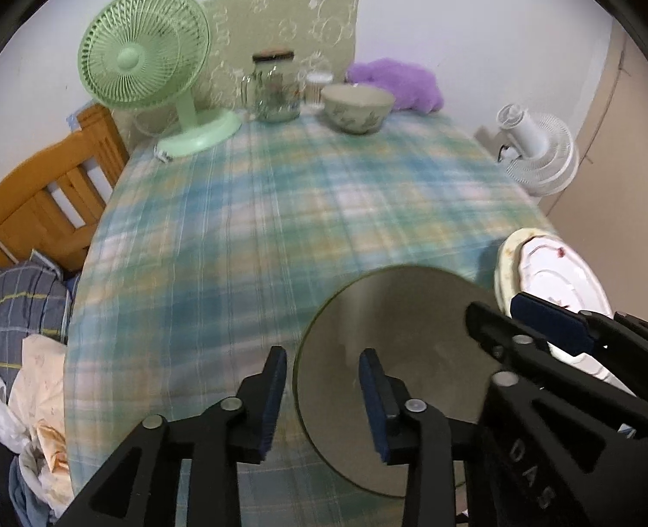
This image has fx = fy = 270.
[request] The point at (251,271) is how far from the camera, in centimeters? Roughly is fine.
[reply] Approx. 25 centimeters
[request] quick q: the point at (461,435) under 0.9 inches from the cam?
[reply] Nope
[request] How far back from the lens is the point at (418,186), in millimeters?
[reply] Approx. 338 millimeters
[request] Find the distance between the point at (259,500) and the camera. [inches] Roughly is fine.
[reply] Approx. 5 inches
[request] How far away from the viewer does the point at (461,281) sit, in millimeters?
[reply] Approx. 142 millimeters
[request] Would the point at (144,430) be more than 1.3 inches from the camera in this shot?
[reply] Yep
